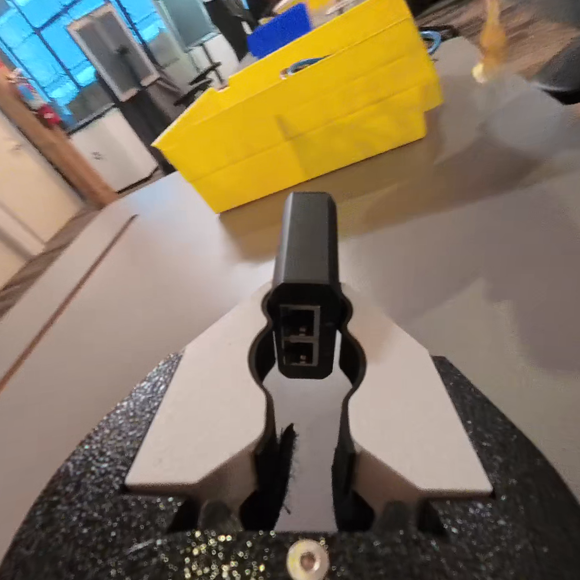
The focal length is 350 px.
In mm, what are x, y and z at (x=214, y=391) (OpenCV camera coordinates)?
(-17, 24, 80)

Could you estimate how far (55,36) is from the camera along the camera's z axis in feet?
15.70

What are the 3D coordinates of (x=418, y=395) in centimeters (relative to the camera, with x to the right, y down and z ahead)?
(3.0, 2.5, 7.8)

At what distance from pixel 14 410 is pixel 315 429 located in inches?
12.63

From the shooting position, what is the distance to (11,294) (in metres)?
3.44

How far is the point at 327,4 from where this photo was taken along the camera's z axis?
6.818 feet

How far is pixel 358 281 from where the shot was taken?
0.25m

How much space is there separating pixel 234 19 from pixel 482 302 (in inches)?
148.51

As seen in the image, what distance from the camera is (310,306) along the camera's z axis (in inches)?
4.25

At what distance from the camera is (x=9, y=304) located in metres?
3.26

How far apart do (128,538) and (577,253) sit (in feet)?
0.76

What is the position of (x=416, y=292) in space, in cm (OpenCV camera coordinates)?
(8.0, 0.3, 21.5)

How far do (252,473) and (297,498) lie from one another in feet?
0.34

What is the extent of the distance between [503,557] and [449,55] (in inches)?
24.31

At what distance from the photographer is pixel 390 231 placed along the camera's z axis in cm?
27.4

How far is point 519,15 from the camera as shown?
276.3 centimetres

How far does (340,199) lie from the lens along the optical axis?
348 mm
